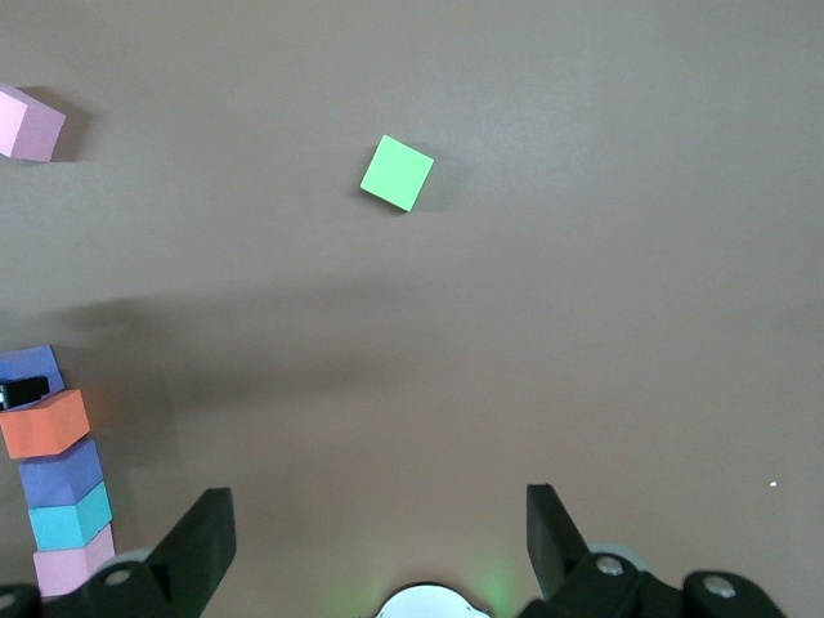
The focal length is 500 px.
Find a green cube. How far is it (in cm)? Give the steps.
Position in the image: (397, 173)
Edge pixels: (383, 202), (409, 147)
Size in the image = √((409 - 383)² + (202 - 147)²) = 61 px
Physical size ≈ 6.4 cm
Distance = focal length × physical size / size in the image = 500 × 6.4 / 61 = 52.5 cm
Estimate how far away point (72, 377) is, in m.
0.642
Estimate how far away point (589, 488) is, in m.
0.680
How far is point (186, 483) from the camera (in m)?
0.675
